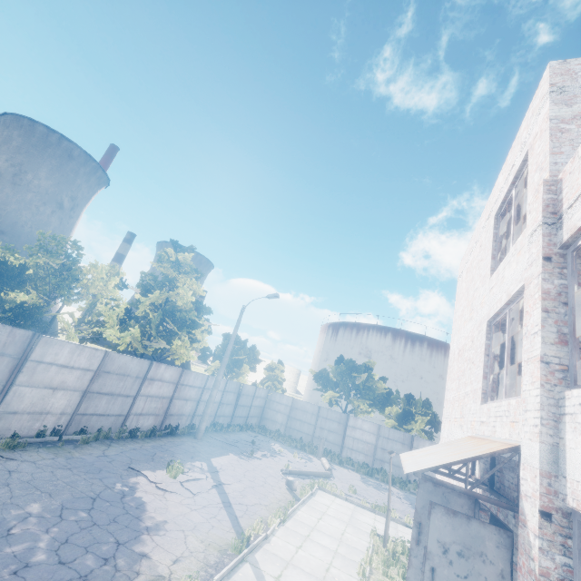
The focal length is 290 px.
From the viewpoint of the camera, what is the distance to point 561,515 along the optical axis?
135 inches

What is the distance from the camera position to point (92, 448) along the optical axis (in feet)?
39.1

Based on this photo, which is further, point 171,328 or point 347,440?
point 347,440

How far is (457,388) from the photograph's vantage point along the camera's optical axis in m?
10.4

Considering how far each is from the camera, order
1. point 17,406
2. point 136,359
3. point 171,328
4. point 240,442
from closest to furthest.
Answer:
point 17,406 < point 136,359 < point 171,328 < point 240,442

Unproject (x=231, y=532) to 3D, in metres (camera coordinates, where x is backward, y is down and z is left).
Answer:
(-8.80, 7.33, 1.80)

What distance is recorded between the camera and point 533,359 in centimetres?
430

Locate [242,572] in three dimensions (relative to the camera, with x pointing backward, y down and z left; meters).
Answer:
(-7.18, 6.97, 1.18)

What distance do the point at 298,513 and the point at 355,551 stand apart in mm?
2558

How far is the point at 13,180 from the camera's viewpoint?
63375mm

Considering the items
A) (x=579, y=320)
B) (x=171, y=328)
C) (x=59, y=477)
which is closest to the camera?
(x=579, y=320)

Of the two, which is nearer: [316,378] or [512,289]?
[512,289]

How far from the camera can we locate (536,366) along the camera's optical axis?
4180 millimetres

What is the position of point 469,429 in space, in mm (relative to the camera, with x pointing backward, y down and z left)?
(-7887, 3783, -4868)

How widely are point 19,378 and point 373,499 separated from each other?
18.1 meters

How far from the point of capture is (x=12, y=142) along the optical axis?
213 feet

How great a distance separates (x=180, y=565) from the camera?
6.78 m

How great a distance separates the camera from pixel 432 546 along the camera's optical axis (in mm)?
4711

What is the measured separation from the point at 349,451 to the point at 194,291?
20281 mm

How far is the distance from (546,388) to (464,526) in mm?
2682

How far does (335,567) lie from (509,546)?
6316 millimetres

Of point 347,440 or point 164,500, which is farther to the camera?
point 347,440

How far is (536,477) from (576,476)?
19.8 inches
